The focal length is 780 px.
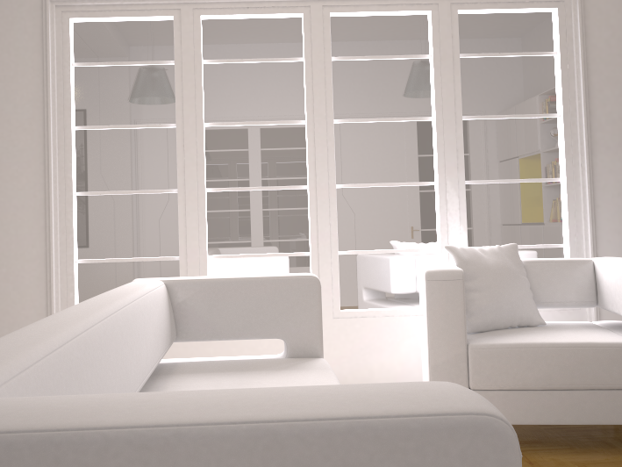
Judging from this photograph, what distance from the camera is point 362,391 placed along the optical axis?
3.08 feet

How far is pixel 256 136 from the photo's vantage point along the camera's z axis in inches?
188

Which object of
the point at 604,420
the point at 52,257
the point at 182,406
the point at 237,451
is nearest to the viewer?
the point at 237,451

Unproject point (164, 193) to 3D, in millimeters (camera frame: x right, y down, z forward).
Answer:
(-899, -245, 4737)

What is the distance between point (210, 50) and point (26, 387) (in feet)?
12.5

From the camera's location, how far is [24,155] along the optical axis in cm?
462

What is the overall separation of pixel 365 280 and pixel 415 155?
2.73ft

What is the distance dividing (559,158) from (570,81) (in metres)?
0.49

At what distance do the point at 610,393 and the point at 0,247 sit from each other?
3422mm

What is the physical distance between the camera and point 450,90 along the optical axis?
15.8 ft

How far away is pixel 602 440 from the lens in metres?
3.80

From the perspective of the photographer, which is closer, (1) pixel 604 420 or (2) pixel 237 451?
(2) pixel 237 451

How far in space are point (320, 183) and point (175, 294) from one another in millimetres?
1746

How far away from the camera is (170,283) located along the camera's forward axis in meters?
3.23

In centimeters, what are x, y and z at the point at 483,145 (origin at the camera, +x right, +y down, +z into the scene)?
(108, -55, 488)

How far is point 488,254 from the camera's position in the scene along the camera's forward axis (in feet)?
13.5

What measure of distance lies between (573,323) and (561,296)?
6.5 inches

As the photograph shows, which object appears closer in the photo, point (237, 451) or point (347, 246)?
point (237, 451)

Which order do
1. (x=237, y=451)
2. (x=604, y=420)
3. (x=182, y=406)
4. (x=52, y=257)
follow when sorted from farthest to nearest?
(x=52, y=257) → (x=604, y=420) → (x=182, y=406) → (x=237, y=451)

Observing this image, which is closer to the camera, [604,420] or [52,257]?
[604,420]

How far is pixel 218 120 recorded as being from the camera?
4760 millimetres

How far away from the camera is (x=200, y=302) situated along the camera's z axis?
3236 millimetres

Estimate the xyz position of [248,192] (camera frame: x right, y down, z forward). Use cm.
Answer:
(-38, -25, 477)
